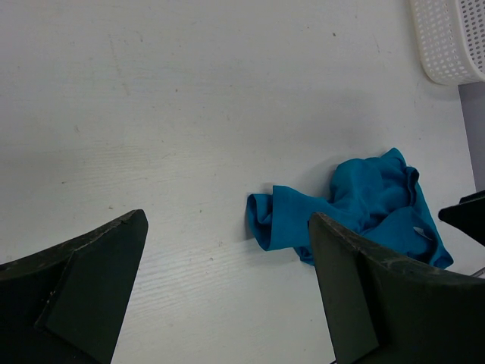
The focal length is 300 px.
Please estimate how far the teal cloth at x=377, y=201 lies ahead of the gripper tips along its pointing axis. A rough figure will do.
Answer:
7 inches.
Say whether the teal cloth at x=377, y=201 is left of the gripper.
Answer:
No.
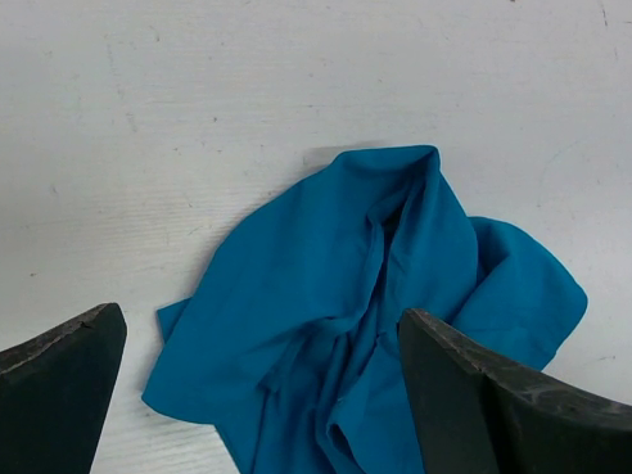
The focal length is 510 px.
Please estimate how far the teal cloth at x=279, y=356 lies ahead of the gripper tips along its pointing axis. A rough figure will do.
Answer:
3 inches.
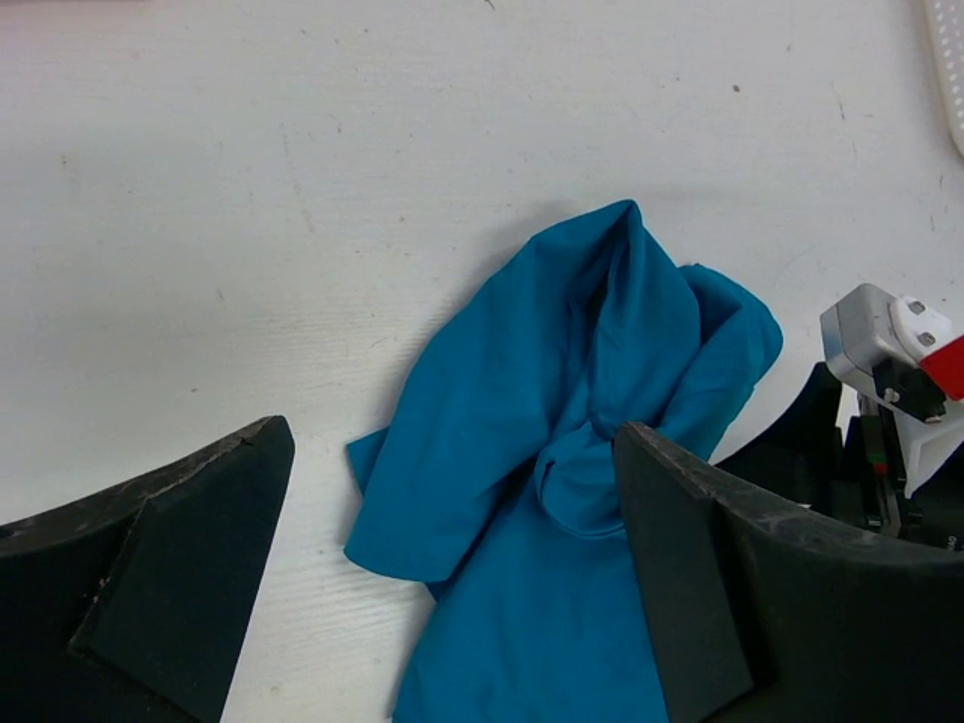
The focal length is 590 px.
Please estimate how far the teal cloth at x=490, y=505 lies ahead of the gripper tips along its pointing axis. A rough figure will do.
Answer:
2 inches.
